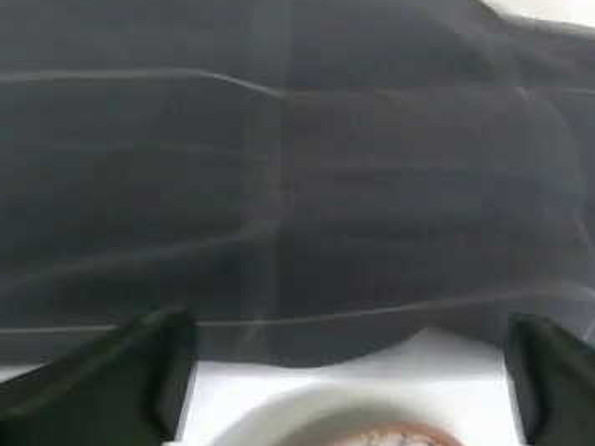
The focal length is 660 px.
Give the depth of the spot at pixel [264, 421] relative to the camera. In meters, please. 0.379 m.
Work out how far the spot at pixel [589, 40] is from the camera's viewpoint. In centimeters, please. 50.1 cm.
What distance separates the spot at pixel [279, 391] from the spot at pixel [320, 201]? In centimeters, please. 11.3 cm.
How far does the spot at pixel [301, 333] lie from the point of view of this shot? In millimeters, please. 377 mm.
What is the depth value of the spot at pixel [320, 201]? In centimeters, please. 37.1 cm.
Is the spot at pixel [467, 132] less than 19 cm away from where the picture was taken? No.
